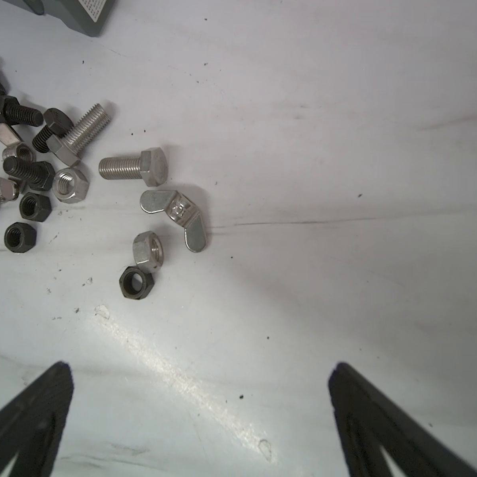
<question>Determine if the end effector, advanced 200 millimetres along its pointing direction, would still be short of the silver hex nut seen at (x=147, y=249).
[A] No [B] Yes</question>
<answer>A</answer>
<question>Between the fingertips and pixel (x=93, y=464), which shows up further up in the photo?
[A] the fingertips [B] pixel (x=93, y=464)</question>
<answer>A</answer>
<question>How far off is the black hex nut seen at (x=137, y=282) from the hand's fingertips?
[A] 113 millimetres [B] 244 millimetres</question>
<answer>A</answer>
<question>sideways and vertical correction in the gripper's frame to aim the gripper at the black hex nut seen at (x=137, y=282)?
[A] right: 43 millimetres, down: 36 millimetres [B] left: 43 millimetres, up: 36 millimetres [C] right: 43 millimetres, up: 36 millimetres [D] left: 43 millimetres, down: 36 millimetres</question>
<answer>D</answer>
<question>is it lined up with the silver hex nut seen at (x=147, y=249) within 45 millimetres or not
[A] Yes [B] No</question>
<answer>A</answer>
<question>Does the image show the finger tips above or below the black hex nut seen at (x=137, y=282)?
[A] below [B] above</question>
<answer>A</answer>
